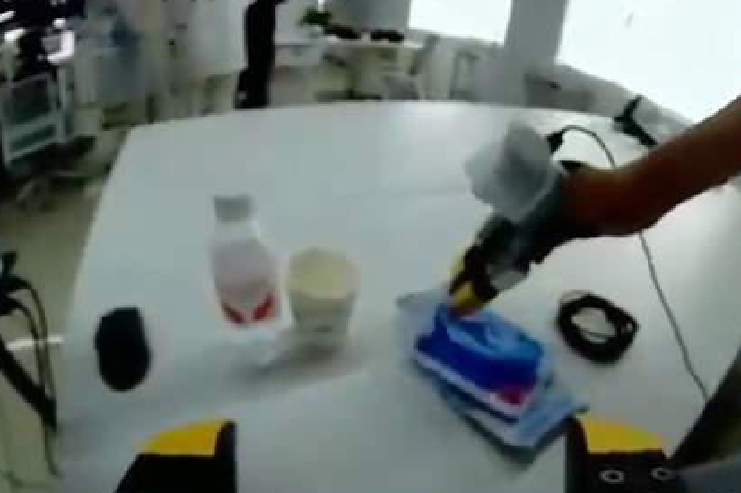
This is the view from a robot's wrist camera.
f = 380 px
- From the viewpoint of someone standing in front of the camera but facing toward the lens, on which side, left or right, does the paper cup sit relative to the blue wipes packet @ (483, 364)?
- Right
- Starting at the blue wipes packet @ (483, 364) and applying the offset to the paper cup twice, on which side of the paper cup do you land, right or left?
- Left
